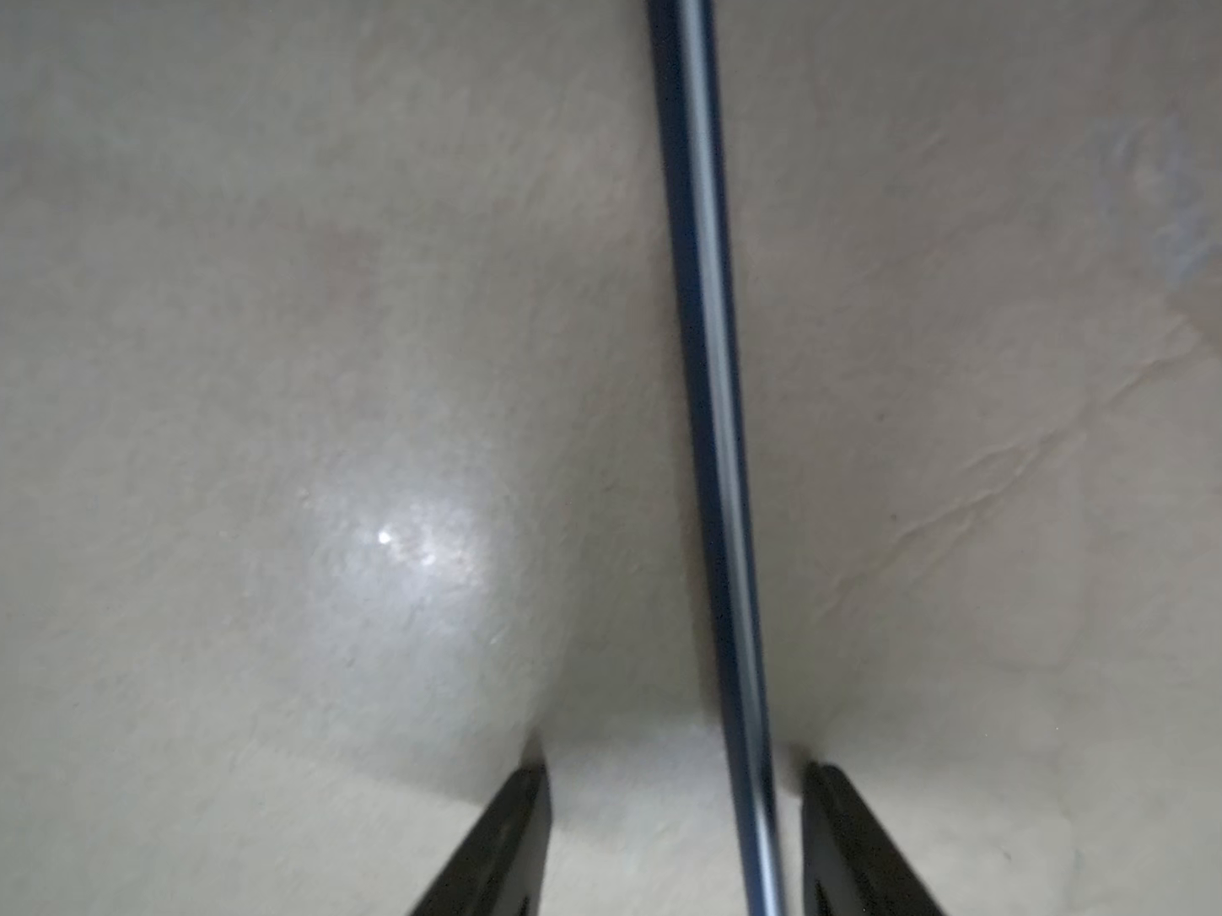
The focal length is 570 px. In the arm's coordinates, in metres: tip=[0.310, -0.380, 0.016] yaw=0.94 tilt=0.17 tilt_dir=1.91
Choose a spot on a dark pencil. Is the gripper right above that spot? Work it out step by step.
Dark pencil: pixel (713, 419)
Spot straight below the gripper: (688, 797)
Offset right in the picture ≈ 0.003 m
Offset up in the picture ≈ 0.063 m
Picture right, in the arm's axes = (cos(yaw), sin(yaw)) = (cos(0.94), sin(0.94)) = (0.590, 0.808)
Picture up, in the arm's axes = (-sin(yaw), cos(yaw)) = (-0.808, 0.590)
Move = offset right * picture right + offset up * picture up = 0.003 * (0.590, 0.808) + 0.063 * (-0.808, 0.590) = (-0.049, 0.040) m
Target = tip + move = (0.310, -0.380) + (-0.049, 0.040) = (0.261, -0.340) m
Distance to move = sqrt((-0.049)^2 + 0.040^2) = 0.063 m
Lined up (within 0.02 m)? 0.063 >= 0.02, so no
